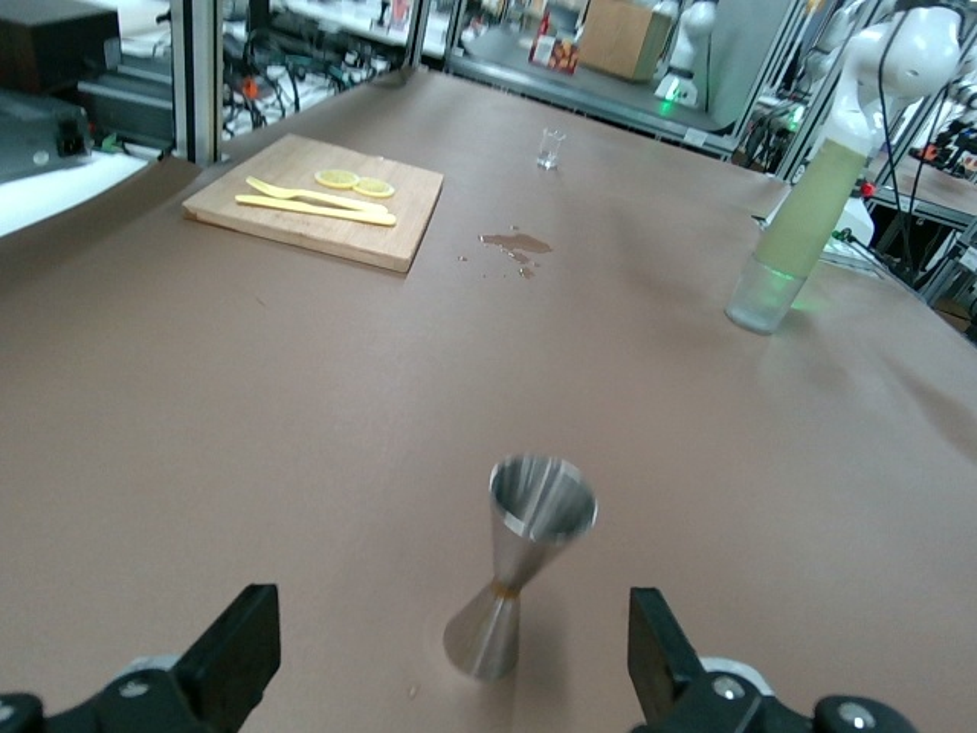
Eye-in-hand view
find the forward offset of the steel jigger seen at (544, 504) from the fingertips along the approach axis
roughly 108 mm
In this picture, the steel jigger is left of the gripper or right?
right
